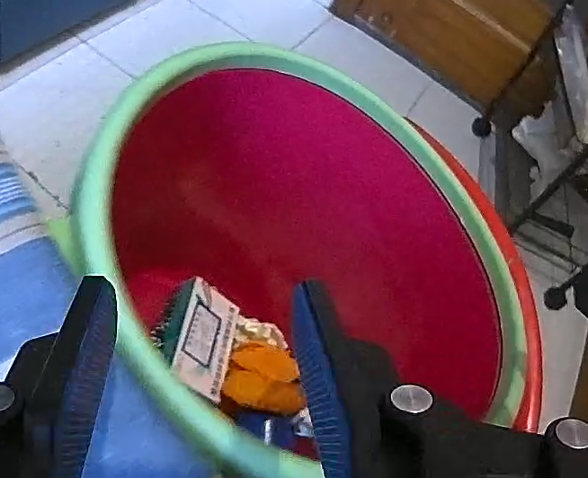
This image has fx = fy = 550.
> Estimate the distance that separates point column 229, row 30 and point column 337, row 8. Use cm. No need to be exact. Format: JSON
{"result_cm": 33}
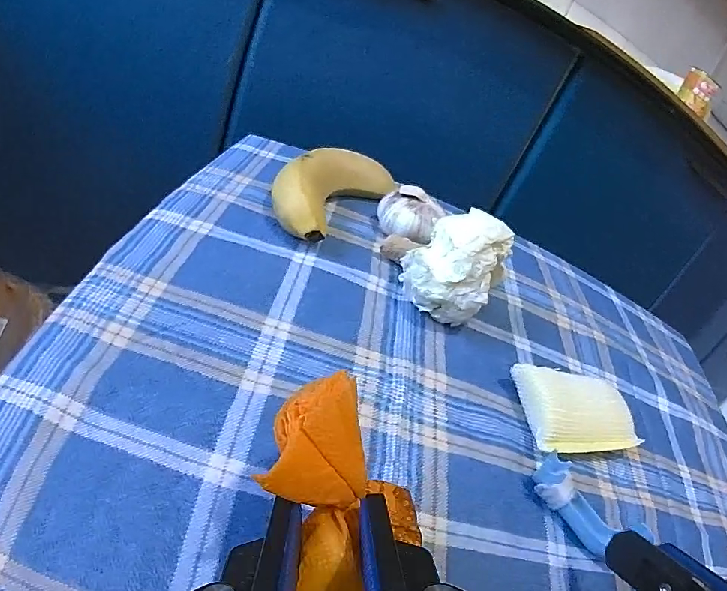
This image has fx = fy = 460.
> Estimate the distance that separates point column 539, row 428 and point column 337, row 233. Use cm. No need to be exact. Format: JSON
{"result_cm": 18}
